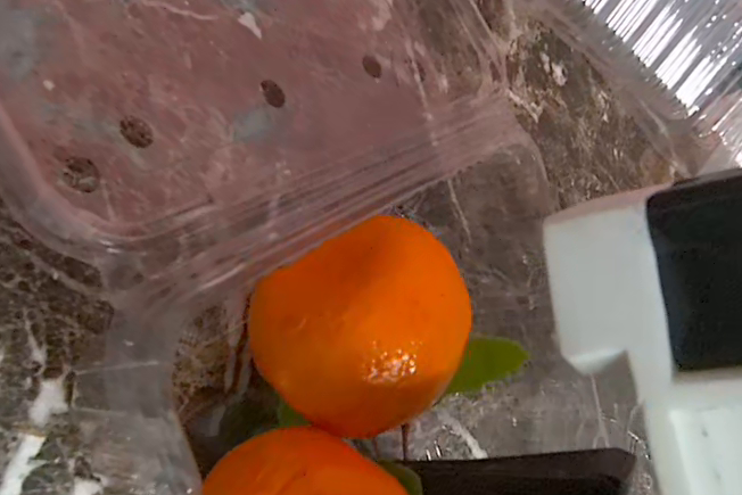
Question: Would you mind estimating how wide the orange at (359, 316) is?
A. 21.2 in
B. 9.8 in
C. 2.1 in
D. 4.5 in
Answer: C

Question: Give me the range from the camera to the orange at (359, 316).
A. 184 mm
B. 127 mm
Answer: A

